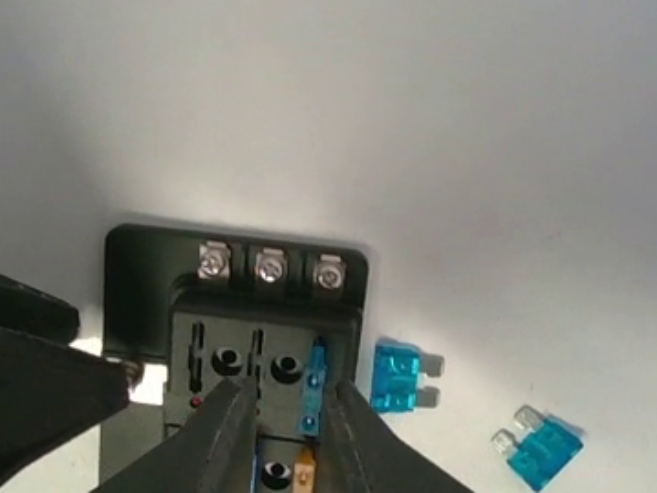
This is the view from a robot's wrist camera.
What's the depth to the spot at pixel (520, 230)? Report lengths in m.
About 0.182 m.
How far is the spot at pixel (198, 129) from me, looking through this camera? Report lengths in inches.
About 7.1 in.
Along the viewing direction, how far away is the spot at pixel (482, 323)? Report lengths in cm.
About 18.8 cm.
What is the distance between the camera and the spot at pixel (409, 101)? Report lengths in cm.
About 17.7 cm.
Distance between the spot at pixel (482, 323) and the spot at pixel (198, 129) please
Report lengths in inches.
About 3.5 in.
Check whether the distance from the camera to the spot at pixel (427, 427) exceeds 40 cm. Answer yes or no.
No.
